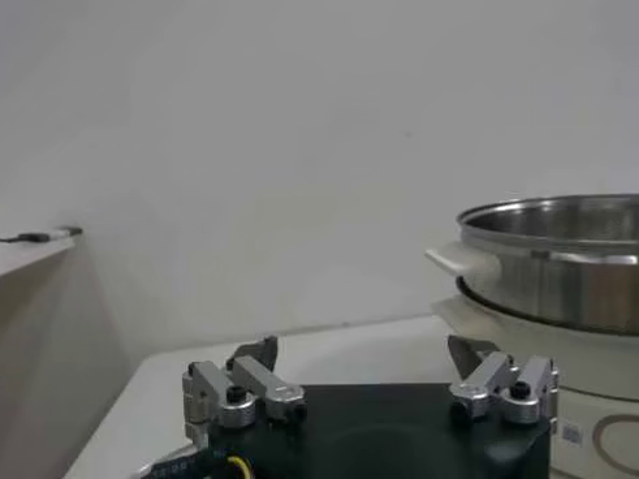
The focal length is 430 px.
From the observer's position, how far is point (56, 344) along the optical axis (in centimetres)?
72.6

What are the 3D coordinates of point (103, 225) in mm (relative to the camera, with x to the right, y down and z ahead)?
(-344, -22, 699)

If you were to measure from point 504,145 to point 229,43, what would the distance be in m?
0.481

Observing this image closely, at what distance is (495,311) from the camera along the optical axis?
37.3 cm

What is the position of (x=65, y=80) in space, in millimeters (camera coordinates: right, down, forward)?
(-377, -237, 654)

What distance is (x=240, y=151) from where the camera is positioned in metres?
0.693

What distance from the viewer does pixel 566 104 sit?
2.363ft

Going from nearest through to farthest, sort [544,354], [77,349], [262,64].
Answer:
1. [544,354]
2. [262,64]
3. [77,349]

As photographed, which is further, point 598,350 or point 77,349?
point 77,349

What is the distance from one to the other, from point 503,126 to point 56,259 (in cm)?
76.9

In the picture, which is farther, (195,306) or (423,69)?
(195,306)

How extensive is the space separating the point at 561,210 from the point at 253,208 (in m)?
0.457

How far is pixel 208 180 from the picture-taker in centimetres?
69.8

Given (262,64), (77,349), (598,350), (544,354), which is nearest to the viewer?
(598,350)

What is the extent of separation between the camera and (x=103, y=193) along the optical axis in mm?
689

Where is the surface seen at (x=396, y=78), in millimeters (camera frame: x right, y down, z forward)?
(125, -260, 689)

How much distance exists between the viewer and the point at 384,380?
1.869ft

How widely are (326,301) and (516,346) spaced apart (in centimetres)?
42.0

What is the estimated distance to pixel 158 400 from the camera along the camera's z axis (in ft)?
1.889

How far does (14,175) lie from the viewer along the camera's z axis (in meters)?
0.675

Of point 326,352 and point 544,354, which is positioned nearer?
point 544,354

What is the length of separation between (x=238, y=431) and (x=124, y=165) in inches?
24.55

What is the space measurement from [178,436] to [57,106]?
1.679 feet
